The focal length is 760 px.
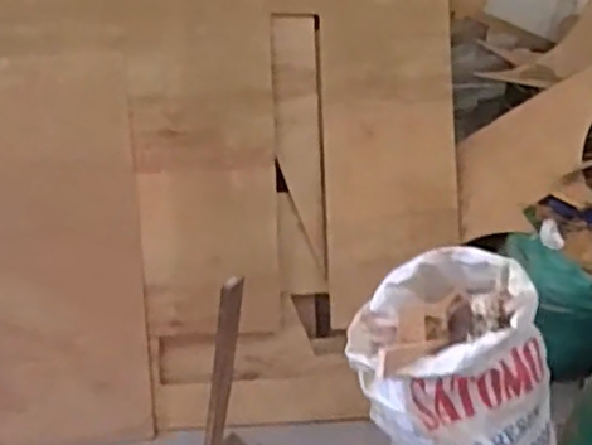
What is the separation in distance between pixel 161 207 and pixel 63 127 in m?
0.342

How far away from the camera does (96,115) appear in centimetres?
204.0

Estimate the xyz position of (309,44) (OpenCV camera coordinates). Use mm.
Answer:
(36, -487, 2111)

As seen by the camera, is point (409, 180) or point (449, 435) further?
point (409, 180)

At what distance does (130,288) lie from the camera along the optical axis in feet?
6.572

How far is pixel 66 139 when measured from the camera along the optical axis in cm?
204.6

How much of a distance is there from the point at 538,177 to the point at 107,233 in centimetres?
120.0

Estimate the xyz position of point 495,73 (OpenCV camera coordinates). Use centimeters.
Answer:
(60.7, -45.1, 234.4)

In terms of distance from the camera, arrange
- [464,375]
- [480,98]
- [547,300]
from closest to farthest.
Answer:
1. [464,375]
2. [547,300]
3. [480,98]

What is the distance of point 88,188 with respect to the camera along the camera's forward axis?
2.058 meters

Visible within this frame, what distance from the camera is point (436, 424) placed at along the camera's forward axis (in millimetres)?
1475

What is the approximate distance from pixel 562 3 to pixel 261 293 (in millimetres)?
1336

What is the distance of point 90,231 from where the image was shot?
2.057 m

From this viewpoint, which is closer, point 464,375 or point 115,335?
point 464,375

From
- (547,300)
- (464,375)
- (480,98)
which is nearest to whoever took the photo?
(464,375)

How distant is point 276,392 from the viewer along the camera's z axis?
6.543 ft

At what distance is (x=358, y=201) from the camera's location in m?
2.094

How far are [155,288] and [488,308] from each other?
883 millimetres

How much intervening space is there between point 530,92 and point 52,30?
4.499 ft

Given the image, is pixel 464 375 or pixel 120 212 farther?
pixel 120 212

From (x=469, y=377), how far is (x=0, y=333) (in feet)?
4.200

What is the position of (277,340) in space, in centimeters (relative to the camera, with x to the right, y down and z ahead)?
(-5.0, 32.0, 203.5)

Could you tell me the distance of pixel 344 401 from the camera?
1.990 metres
